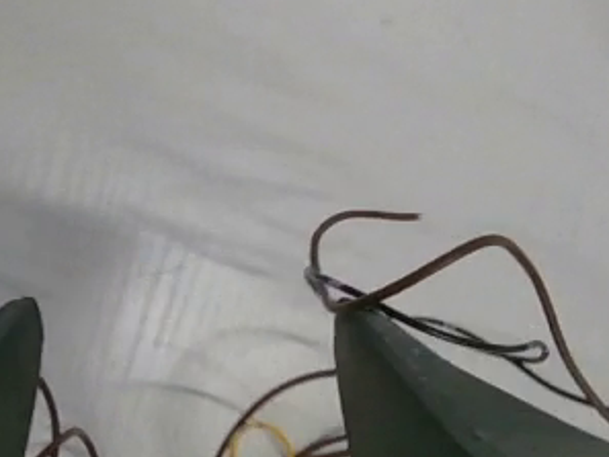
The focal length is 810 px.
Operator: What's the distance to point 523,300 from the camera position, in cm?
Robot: 26.4
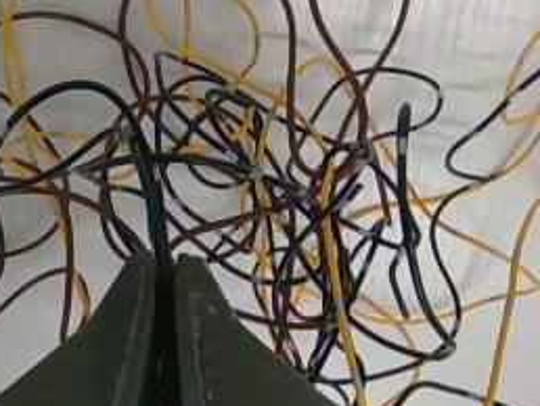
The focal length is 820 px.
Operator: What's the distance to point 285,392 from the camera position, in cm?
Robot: 8.4
